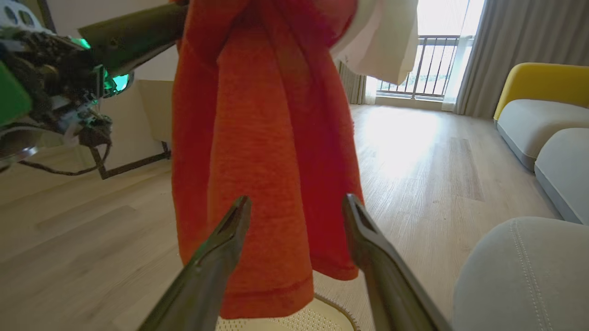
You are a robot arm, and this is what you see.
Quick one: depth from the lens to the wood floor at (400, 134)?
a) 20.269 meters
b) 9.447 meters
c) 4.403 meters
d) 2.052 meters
d

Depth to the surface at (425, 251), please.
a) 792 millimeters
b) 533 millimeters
a

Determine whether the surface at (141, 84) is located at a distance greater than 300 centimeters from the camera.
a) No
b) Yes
a

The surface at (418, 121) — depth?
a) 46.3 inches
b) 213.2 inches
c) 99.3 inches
c

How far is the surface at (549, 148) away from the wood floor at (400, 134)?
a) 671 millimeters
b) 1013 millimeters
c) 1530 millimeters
b

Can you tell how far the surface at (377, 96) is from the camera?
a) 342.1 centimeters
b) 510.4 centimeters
a

